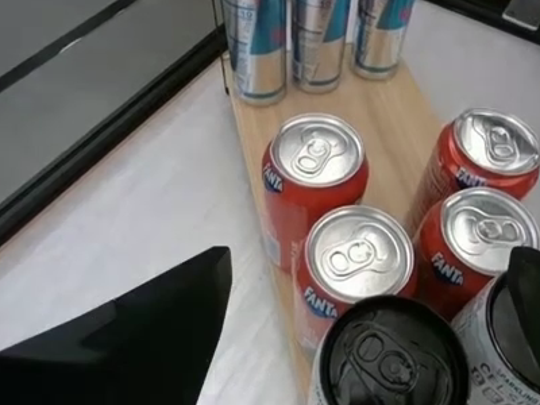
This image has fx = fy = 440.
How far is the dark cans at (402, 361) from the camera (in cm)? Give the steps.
Actual size ≈ 5.4 cm
Endpoints: (317, 361), (466, 361)
Size in the image = 466 - 317 = 149 px
Depth = focal length · actual size / size in the image = 440 · 5.4 / 149 = 15.9 cm
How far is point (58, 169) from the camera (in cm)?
40.5
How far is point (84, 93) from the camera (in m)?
1.674
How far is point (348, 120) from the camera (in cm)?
43.5
